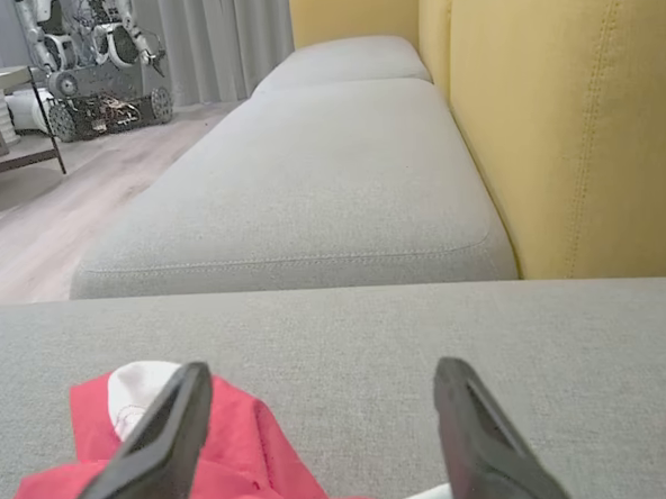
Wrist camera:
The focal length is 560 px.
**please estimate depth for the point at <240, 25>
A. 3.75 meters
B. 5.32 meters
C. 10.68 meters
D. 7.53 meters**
A

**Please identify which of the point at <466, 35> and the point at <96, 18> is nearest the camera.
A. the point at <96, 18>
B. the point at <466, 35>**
B

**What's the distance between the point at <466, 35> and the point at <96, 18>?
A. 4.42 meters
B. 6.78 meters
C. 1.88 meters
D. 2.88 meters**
D

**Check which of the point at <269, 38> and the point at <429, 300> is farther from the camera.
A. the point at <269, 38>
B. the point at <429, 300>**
A

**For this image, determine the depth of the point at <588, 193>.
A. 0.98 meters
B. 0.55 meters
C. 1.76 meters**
B

